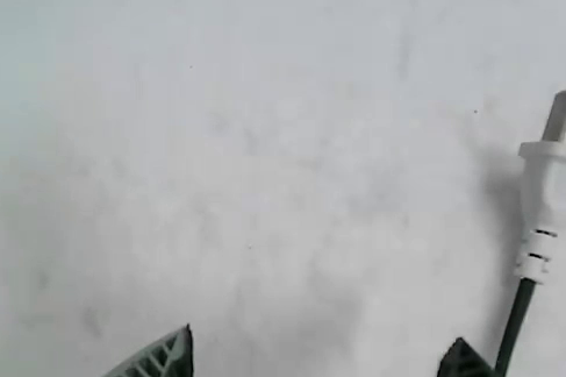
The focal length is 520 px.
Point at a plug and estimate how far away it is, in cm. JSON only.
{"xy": [560, 170], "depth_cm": 16.0}
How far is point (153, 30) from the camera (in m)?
0.210
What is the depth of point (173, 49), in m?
0.205
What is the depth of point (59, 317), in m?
0.186
